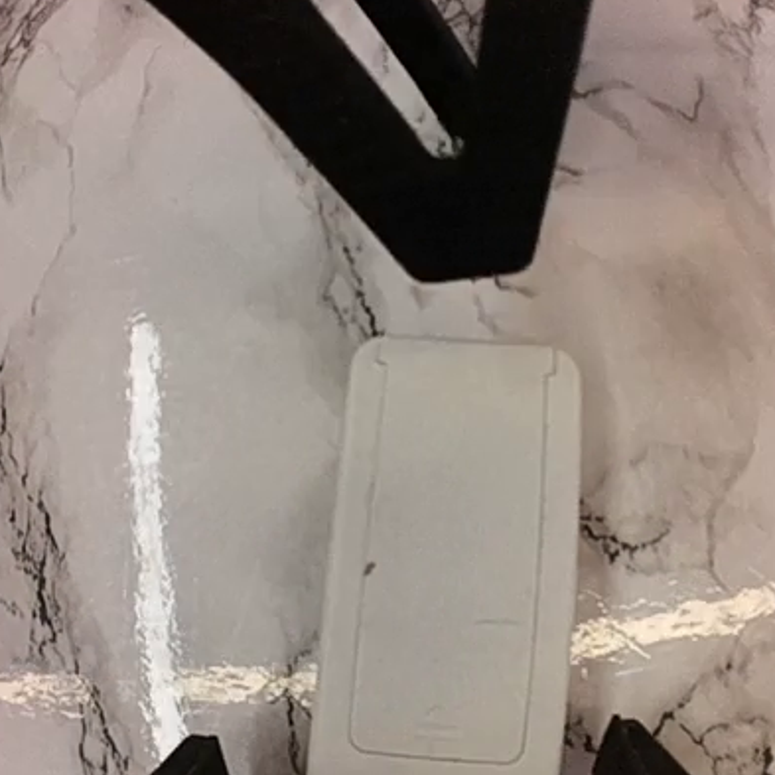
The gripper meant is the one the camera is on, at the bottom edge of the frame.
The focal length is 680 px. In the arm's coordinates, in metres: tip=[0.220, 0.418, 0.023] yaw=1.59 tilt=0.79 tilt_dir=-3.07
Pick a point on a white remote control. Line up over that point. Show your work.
White remote control: pixel (450, 580)
Going straight down, the gripper lands at: (413, 763)
Error right in the picture: about 0.006 m
Error up in the picture: about 0.027 m
Picture right, in the arm's axes = (cos(yaw), sin(yaw)) = (cos(1.59), sin(1.59)) = (-0.019, 1.000)
Picture up, in the arm's axes = (-sin(yaw), cos(yaw)) = (-1.000, -0.019)
Move = error right * picture right + error up * picture up = 0.006 * (-0.019, 1.000) + 0.027 * (-1.000, -0.019) = (-0.027, 0.005) m
New position = tip + move = (0.220, 0.418) + (-0.027, 0.005) = (0.193, 0.423) m
Length of the move = sqrt((-0.027)^2 + 0.005^2) = 0.027 m
Already lined up (within 0.02 m)? 0.027 >= 0.02, so no
